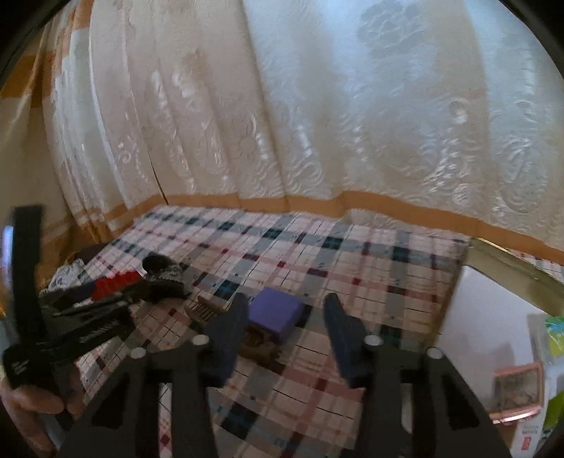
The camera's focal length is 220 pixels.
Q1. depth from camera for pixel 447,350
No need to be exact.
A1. 12cm

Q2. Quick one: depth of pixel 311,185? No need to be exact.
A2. 28cm

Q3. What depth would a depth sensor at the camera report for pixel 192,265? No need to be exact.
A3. 27cm

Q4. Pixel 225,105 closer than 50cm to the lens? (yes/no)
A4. yes

